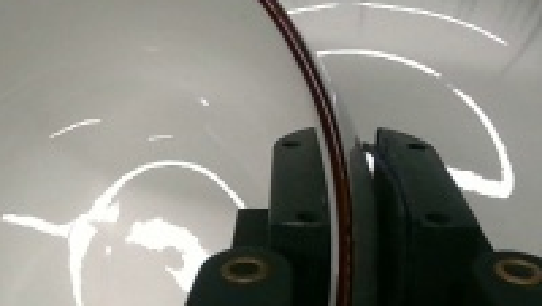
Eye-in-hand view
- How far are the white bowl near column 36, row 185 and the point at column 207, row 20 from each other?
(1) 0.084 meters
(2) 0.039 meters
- 1
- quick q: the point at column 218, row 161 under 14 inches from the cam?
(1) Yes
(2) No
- 1
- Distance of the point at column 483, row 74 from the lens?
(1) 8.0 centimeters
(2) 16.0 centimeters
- 2
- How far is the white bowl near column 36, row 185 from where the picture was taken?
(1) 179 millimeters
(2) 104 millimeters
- 1
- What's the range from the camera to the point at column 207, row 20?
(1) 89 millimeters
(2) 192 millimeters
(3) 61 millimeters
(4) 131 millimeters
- 4
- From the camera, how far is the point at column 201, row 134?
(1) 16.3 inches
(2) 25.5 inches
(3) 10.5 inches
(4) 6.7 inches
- 4
